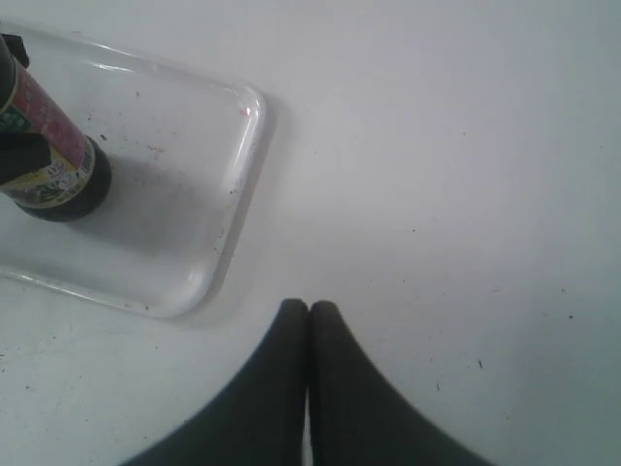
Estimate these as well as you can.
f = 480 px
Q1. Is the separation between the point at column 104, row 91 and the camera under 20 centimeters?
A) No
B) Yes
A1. A)

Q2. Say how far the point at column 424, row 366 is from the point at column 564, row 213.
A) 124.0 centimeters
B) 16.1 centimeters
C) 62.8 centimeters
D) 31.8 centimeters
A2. B)

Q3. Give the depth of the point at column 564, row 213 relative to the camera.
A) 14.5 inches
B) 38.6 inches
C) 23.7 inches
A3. A)

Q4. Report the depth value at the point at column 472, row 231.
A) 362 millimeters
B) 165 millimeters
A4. A)

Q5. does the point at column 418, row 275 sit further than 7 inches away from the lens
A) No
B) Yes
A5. B)

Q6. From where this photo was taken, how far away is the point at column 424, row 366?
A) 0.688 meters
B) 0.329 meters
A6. B)

